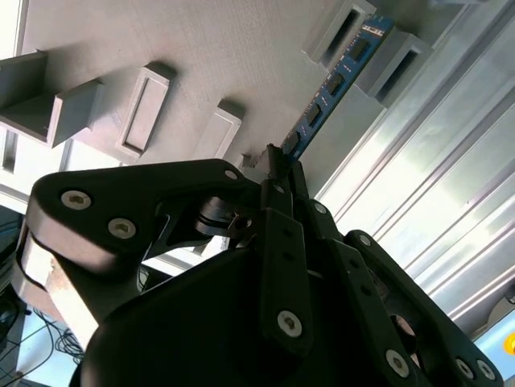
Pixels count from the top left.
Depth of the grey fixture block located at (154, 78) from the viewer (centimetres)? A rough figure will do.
18 cm
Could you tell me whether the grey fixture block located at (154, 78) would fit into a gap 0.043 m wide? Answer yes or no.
yes
